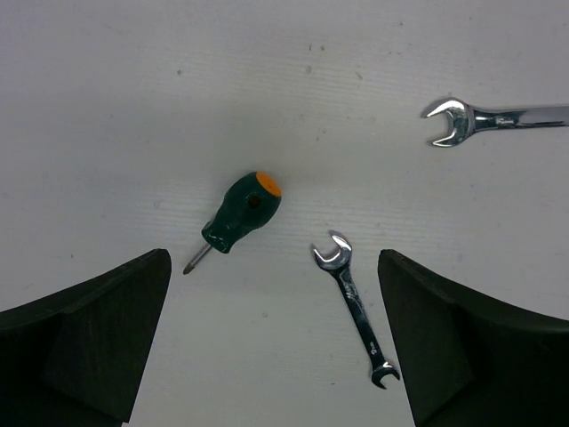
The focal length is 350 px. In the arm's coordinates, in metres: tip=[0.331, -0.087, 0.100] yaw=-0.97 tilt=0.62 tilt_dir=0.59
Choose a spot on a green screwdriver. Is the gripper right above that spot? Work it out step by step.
Green screwdriver: at (240, 213)
Spot straight below the gripper: (277, 211)
Gap right in the image ~ -0.023 m
Gap up in the image ~ 0.000 m
Image right, in the arm's axes = (cos(yaw), sin(yaw)) = (cos(-0.97), sin(-0.97)) = (0.565, -0.825)
Image up, in the arm's axes = (-sin(yaw), cos(yaw)) = (0.825, 0.565)
Move = gap right * image right + gap up * image up = -0.023 * (0.565, -0.825) + 0.000 * (0.825, 0.565) = (-0.013, 0.019) m
Goal = tip + move = (0.331, -0.087) + (-0.013, 0.019) = (0.318, -0.068) m
Length of the move = sqrt((-0.013)**2 + 0.019**2) = 0.023 m
Lined up (within 0.02 m)? 0.023 >= 0.02, so no
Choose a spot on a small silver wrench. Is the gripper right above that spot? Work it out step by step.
Small silver wrench: at (356, 307)
Spot straight below the gripper: (277, 211)
Gap right in the image ~ 0.060 m
Gap up in the image ~ -0.084 m
Image right, in the arm's axes = (cos(yaw), sin(yaw)) = (cos(-0.97), sin(-0.97)) = (0.565, -0.825)
Image up, in the arm's axes = (-sin(yaw), cos(yaw)) = (0.825, 0.565)
Move = gap right * image right + gap up * image up = 0.060 * (0.565, -0.825) + (-0.084) * (0.825, 0.565) = (-0.035, -0.097) m
Goal = tip + move = (0.331, -0.087) + (-0.035, -0.097) = (0.296, -0.184) m
Length of the move = sqrt((-0.035)**2 + (-0.097)**2) = 0.103 m
Lined up (within 0.02 m)? 0.103 >= 0.02, so no
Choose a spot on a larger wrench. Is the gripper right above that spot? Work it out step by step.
Larger wrench: at (498, 117)
Spot straight below the gripper: (277, 211)
Gap right in the image ~ 0.149 m
Gap up in the image ~ 0.059 m
Image right, in the arm's axes = (cos(yaw), sin(yaw)) = (cos(-0.97), sin(-0.97)) = (0.565, -0.825)
Image up, in the arm's axes = (-sin(yaw), cos(yaw)) = (0.825, 0.565)
Move = gap right * image right + gap up * image up = 0.149 * (0.565, -0.825) + 0.059 * (0.825, 0.565) = (0.133, -0.090) m
Goal = tip + move = (0.331, -0.087) + (0.133, -0.090) = (0.464, -0.177) m
Length of the move = sqrt(0.133**2 + (-0.090)**2) = 0.161 m
Lined up (within 0.02 m)? 0.161 >= 0.02, so no
